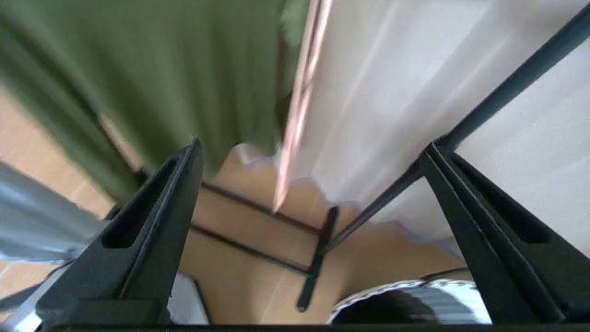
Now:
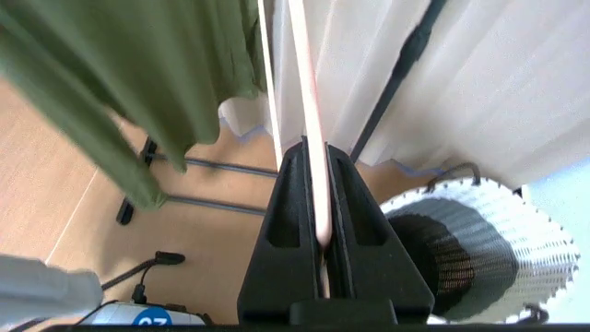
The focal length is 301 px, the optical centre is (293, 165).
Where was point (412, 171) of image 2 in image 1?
[416, 238]
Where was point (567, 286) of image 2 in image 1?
out of view
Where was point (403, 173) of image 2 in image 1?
[406, 238]
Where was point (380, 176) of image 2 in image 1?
[381, 235]
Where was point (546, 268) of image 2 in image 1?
out of view
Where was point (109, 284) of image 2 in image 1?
hidden
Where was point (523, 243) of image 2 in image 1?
out of view
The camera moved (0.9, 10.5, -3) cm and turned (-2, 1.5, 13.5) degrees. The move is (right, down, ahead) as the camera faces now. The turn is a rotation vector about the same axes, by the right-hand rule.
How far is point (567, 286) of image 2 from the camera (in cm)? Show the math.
In image 1: out of view, so can't triangulate
Estimated depth: about 62.6 cm
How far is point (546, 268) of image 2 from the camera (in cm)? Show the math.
In image 1: out of view, so can't triangulate
Estimated depth: about 69.5 cm
